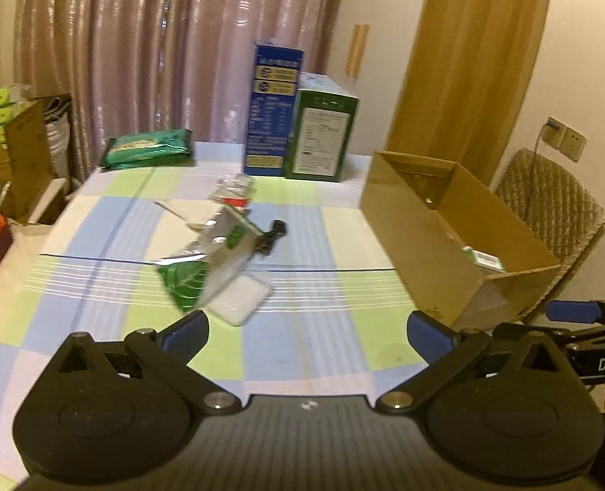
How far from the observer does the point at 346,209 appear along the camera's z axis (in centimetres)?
60.7

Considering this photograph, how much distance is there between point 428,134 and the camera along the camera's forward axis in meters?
0.833

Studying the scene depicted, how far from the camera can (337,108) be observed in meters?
0.566

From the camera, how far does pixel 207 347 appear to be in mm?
324

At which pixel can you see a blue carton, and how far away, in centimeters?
(273, 110), 55.8 centimeters

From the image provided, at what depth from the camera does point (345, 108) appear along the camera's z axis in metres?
0.569

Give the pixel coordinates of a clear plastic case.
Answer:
(240, 301)

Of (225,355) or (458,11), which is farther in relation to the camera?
(458,11)

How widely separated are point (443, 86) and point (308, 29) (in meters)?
0.847

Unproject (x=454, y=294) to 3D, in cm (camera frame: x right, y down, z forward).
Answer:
(19.1, 6.2, 34.4)

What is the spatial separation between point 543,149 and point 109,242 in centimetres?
120.4

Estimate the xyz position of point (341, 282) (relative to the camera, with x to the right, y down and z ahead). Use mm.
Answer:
(58, 55, 447)

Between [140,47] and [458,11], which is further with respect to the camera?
[140,47]

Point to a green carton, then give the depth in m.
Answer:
(322, 139), 0.608 m

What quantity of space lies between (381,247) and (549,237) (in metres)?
0.619

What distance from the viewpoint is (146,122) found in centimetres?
134.3

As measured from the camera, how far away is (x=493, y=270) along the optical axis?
0.330 meters

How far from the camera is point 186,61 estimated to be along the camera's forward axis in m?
1.212

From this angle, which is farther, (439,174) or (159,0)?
(159,0)

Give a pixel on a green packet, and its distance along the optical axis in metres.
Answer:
[147, 149], 0.582 metres

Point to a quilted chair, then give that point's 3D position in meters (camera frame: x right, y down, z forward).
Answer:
[551,208], at (0.751, -0.109, 0.682)

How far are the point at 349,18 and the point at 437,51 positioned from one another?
0.612 meters

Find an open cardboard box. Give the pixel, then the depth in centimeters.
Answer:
(425, 240), 40.1 centimeters
